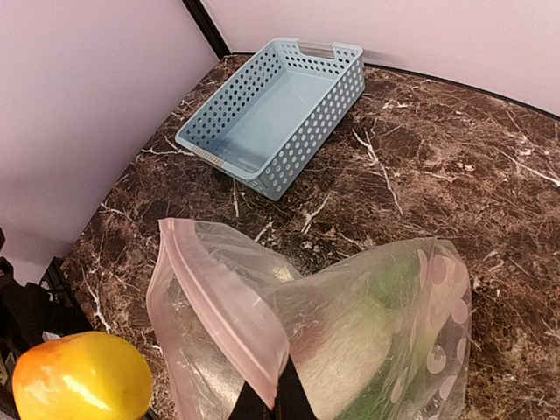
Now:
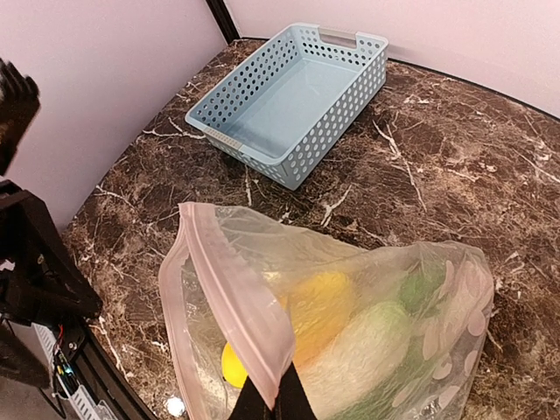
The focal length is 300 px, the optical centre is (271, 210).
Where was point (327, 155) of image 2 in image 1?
[308, 165]
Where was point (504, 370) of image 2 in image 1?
[483, 369]
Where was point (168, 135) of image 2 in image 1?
[164, 153]
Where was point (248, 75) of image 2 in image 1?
[234, 93]
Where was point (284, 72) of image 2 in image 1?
[270, 86]
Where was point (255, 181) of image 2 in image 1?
[242, 194]
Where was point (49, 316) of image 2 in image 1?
[60, 325]
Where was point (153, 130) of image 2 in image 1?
[151, 149]
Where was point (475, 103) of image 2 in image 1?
[454, 103]
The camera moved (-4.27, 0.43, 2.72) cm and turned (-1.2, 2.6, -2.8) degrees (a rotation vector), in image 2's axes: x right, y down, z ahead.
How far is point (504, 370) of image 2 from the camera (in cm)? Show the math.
In image 1: (483, 369)
Lens distortion: too large to triangulate
Depth: about 22.6 cm
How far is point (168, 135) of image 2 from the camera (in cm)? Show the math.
In image 1: (164, 153)
Lens distortion: too large to triangulate
Depth: about 57.6 cm
